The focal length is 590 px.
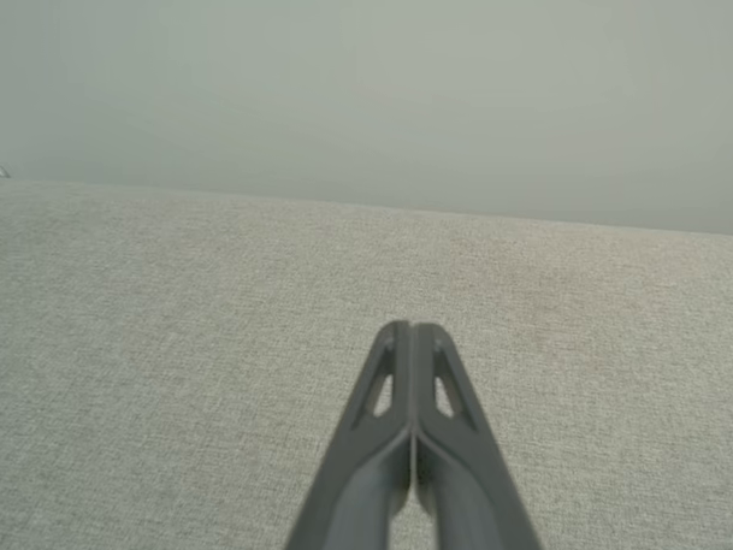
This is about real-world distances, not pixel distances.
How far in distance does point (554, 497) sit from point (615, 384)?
0.080m

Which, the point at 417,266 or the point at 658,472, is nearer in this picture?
the point at 658,472

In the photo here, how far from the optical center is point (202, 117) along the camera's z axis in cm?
70.7

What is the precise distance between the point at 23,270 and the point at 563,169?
0.502m

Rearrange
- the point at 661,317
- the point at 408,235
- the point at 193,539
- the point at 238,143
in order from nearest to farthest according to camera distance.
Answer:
the point at 193,539, the point at 661,317, the point at 408,235, the point at 238,143

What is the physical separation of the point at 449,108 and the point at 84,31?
425 mm

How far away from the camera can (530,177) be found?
638mm

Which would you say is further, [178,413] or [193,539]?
[178,413]

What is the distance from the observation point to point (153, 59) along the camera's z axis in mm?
678

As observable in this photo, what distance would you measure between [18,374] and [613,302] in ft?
1.085

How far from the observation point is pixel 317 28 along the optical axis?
607mm

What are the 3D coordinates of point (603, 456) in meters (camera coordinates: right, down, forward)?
(0.104, 0.080, 0.254)

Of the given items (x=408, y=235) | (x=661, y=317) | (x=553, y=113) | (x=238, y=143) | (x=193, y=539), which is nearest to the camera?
(x=193, y=539)

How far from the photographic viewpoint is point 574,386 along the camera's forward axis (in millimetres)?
289

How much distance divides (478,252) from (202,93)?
16.95 inches

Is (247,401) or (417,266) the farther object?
(417,266)

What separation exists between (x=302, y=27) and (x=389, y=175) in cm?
18.1

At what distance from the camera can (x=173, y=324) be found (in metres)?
0.334

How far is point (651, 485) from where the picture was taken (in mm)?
241

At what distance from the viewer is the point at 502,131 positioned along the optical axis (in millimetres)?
617

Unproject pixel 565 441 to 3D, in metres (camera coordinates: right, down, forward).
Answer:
(0.089, 0.074, 0.261)

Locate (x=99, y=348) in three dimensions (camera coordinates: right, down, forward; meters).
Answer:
(-0.142, 0.039, 0.318)

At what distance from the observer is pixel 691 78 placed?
54.0 centimetres
